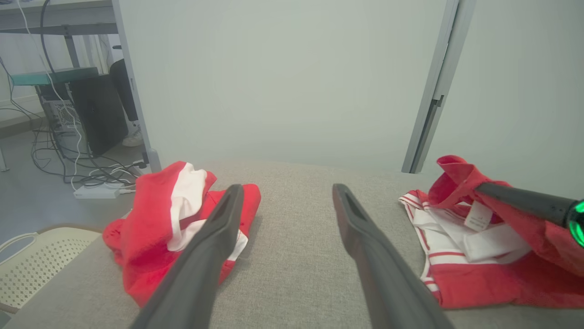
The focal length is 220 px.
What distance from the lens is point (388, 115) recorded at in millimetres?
687

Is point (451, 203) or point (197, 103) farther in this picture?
point (197, 103)

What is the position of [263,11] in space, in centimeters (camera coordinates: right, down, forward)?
(-8.0, -45.7, 60.9)

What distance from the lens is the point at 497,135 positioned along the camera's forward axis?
2.157ft

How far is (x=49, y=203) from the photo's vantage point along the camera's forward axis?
3.169 ft

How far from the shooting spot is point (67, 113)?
3.499ft

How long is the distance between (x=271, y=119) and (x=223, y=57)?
0.769 feet

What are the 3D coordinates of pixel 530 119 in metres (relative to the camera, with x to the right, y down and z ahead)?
(0.696, -0.167, 0.619)

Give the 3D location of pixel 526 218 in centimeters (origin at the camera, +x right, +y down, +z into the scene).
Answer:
(21.7, 3.9, 19.7)

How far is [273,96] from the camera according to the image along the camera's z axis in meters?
0.707

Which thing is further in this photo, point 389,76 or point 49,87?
point 49,87

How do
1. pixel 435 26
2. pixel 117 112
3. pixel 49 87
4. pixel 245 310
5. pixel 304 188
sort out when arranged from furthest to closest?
pixel 117 112, pixel 49 87, pixel 435 26, pixel 304 188, pixel 245 310

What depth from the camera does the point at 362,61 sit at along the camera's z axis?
632 mm

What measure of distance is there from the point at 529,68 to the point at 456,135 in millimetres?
244

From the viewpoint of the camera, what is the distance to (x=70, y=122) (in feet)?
3.578

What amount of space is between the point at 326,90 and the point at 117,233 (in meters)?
0.618

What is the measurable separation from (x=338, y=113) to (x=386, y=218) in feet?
1.523

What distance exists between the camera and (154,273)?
18.8 centimetres

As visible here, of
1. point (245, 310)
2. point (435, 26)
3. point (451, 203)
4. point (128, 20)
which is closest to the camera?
point (245, 310)

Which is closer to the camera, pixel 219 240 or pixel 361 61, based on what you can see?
pixel 219 240

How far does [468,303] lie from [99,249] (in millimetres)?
420

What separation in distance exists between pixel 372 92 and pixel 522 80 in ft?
1.330

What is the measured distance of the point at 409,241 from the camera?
0.922ft
